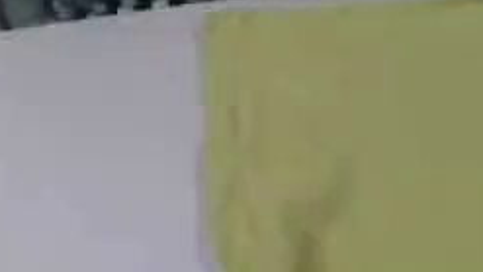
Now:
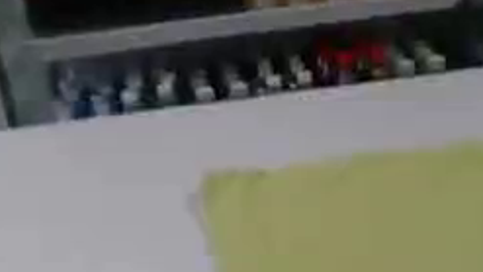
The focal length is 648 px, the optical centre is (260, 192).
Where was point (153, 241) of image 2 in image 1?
[155, 123]
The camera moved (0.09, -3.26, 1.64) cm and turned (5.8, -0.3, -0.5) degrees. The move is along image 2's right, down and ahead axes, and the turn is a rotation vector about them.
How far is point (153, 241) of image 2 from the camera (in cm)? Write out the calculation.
In image 1: (155, 123)
Lens distortion: small
With the camera's turn undone = (155, 123) rotated by (-5.8, 0.3, 0.5) degrees = (159, 188)
Shift in y = 188 − 241 = -53 px
Pixels from centre = 188 − 192 = -4 px
Depth = (focal length × move down − pixels from centre × move ahead) / shift = (648 × (-3.26) − (-4) × 1.64) / (-53) = (-2112.48 − (-6.56)) / (-53) = -2105.92 / (-53) = 39.7 cm
